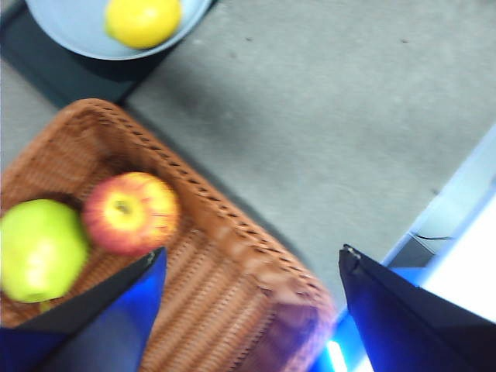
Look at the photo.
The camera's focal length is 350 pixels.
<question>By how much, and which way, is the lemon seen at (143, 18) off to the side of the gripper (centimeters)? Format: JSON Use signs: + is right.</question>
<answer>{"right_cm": -10.4}</answer>
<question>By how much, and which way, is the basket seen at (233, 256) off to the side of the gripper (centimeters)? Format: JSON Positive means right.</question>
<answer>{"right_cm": -1.9}</answer>
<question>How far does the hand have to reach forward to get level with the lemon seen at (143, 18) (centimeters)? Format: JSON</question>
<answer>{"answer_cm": 25.3}</answer>
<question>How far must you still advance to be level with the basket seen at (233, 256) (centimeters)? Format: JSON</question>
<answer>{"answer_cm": 17.5}</answer>
